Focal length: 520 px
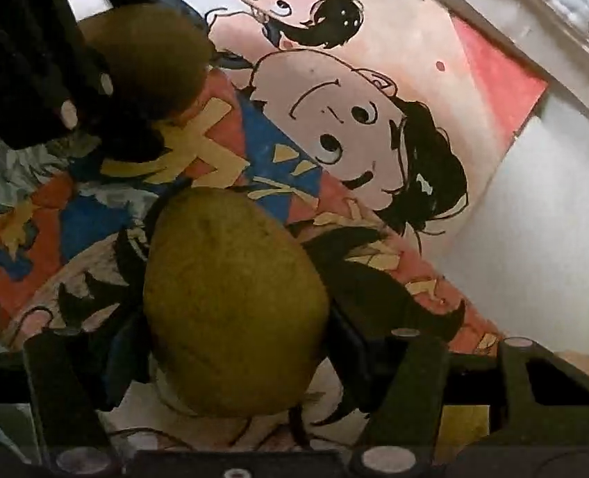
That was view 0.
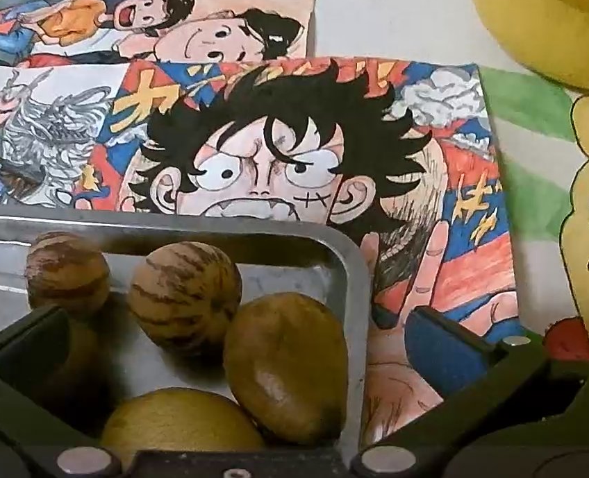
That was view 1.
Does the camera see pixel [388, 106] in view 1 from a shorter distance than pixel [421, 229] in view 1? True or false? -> false
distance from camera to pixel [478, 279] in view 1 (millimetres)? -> 243 mm
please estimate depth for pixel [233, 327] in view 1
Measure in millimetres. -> 214 mm
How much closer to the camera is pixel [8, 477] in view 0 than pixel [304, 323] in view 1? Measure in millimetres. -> 156 mm
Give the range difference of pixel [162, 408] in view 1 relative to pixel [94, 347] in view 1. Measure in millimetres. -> -45 mm
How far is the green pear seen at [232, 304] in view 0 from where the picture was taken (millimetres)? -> 119 mm
